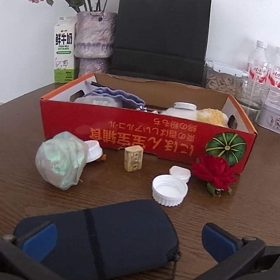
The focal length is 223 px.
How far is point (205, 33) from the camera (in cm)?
45.8
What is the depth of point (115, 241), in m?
0.170
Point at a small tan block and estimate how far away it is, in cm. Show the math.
Pixel: (133, 158)
Opposite edges: (133, 145), (133, 171)
Span in pixels = 171 − 145 = 26 px
True span ≈ 3.5 cm
Distance = focal length × true span ÷ span in pixels = 223 × 3.5 ÷ 26 = 30.0 cm
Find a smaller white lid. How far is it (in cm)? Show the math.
Pixel: (180, 173)
Opposite edges: (169, 169), (189, 177)
Span in pixels = √((189 − 169)² + (177 − 169)²) = 22 px
True span ≈ 2.9 cm
Distance = focal length × true span ÷ span in pixels = 223 × 2.9 ÷ 22 = 29.4 cm
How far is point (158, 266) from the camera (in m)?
0.172
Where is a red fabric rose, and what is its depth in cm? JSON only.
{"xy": [214, 172], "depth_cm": 26.6}
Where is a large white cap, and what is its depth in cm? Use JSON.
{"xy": [169, 190], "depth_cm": 25.5}
